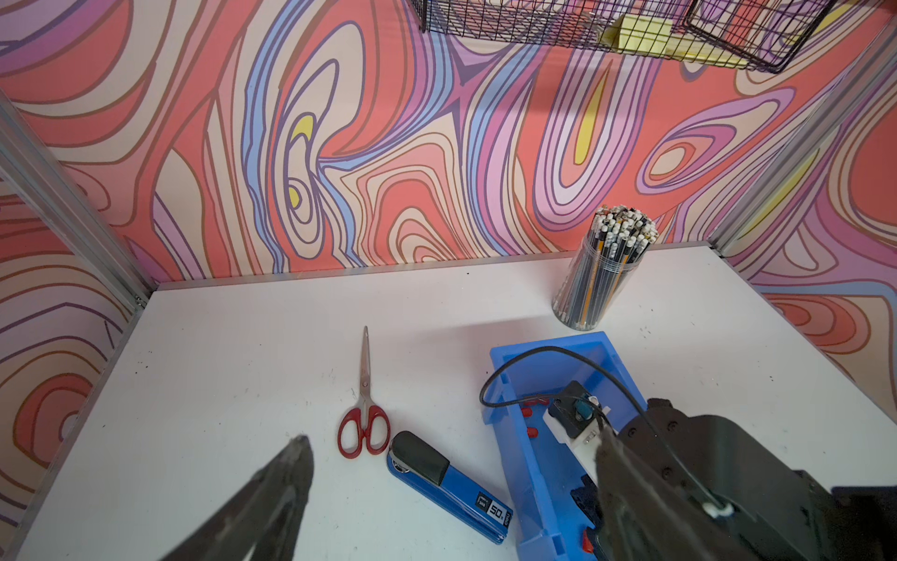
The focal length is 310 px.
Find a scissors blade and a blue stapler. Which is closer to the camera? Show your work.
Scissors blade: at (366, 345), depth ≈ 47.7 cm
Blue stapler: at (416, 462), depth ≈ 32.7 cm
Compare the depths: 32.7 < 47.7
Answer: blue stapler
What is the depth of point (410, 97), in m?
0.433
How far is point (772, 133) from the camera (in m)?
0.597
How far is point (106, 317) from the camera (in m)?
0.456
